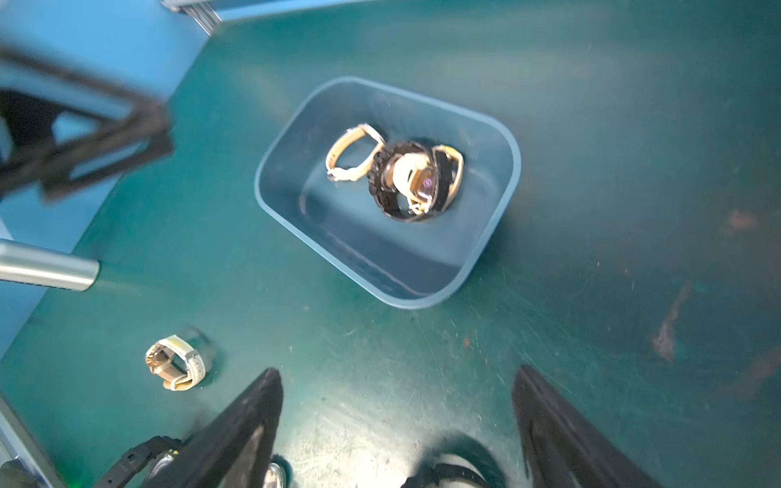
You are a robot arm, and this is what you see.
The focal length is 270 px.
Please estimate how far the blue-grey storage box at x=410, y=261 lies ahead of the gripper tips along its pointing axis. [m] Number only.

0.174

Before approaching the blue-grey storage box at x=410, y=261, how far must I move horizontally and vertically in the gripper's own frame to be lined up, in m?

right: 0.016; down: 0.057

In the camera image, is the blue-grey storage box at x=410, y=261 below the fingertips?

no

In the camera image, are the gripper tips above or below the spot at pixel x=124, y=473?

above

